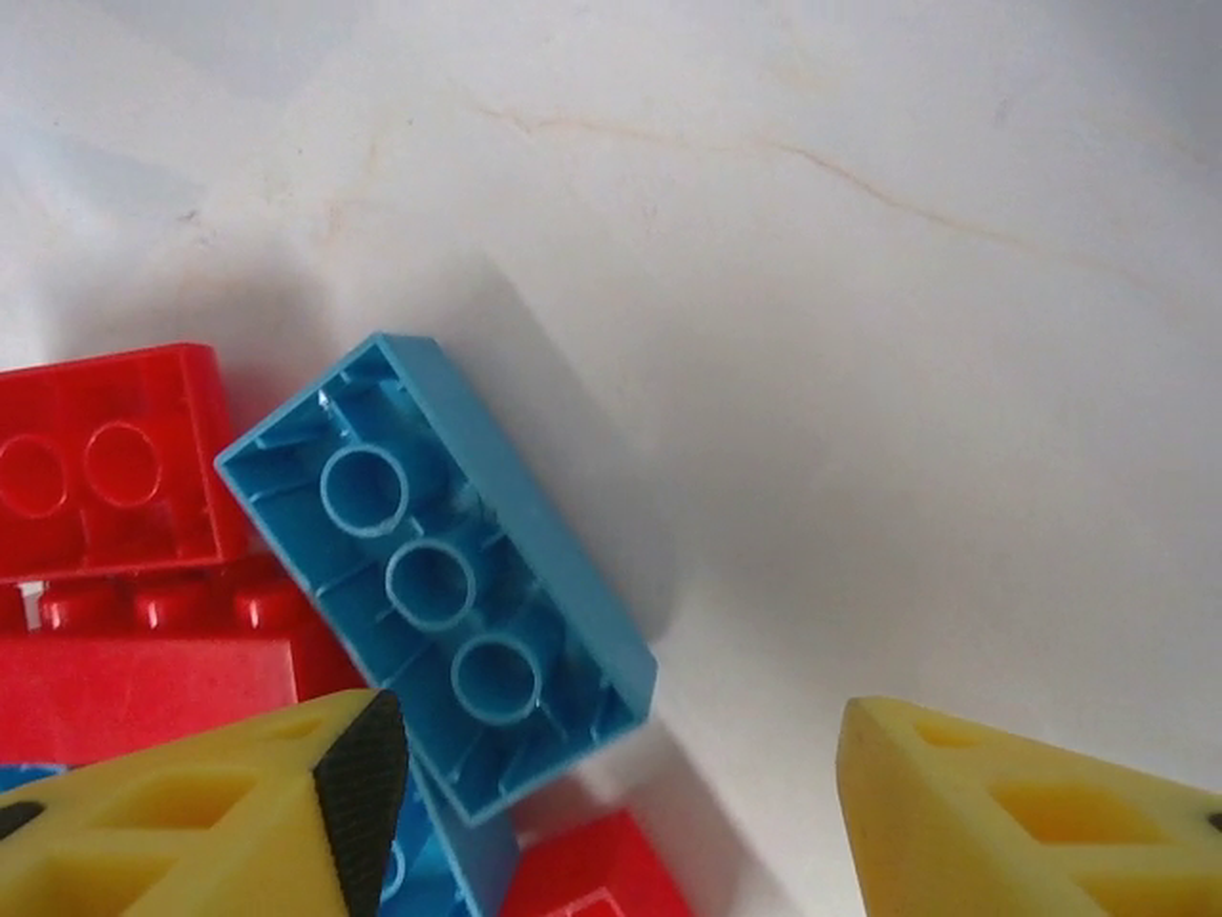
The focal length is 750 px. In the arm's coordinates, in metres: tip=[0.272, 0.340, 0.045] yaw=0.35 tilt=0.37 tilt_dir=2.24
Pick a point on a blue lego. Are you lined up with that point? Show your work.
Blue lego: at (384, 486)
Where the gripper would land: (624, 701)
Gap right in the picture ~ -0.036 m
Gap up in the picture ~ 0.028 m
Picture right, in the arm's axes = (cos(yaw), sin(yaw)) = (cos(0.35), sin(0.35)) = (0.939, 0.343)
Picture up, in the arm's axes = (-sin(yaw), cos(yaw)) = (-0.343, 0.939)
Move = gap right * picture right + gap up * picture up = -0.036 * (0.939, 0.343) + 0.028 * (-0.343, 0.939) = (-0.043, 0.014) m
Target = tip + move = (0.272, 0.340) + (-0.043, 0.014) = (0.229, 0.354) m
Length of the move = sqrt((-0.043)**2 + 0.014**2) = 0.045 m
Lined up (within 0.02 m)? 0.045 >= 0.02, so no
